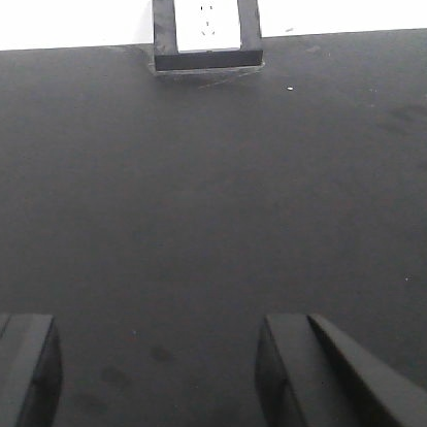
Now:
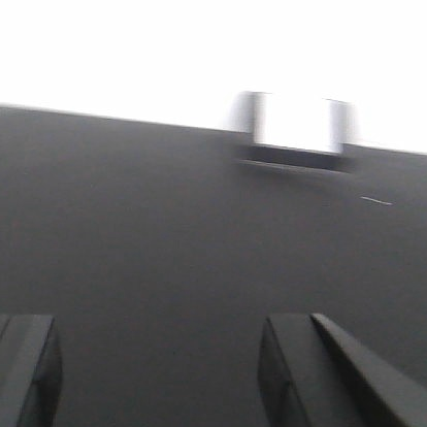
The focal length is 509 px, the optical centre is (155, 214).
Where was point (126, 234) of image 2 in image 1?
[48, 170]
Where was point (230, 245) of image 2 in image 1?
[156, 161]
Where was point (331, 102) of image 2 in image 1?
out of view
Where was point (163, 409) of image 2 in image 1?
[106, 332]
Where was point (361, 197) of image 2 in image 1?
[282, 88]
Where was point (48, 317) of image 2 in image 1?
on the gripper
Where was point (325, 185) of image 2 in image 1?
[246, 82]
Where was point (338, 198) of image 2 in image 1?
[260, 93]
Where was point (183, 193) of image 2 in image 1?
[102, 117]
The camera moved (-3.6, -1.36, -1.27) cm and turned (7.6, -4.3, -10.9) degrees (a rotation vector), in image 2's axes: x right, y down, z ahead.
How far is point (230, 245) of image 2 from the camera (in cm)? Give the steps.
In image 1: (156, 161)
Lens distortion: small
Corrected for the turn = (156, 161) rotated by (-7.6, 4.3, 10.9) degrees = (198, 233)
Disparity in x = 198 - 230 = -32 px
Pixels from centre = 198 - 155 = 43 px
Depth = (focal length * move right - pixels from centre * move ahead) / disparity = (509 * (-3.6) - 43 * (-1.27)) / (-32) = (-1832.4 - (-54.61)) / (-32) = -1777.79 / (-32) = 55.6 cm
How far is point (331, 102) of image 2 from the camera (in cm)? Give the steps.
In image 1: out of view, so can't triangulate
Depth ~ 73.2 cm
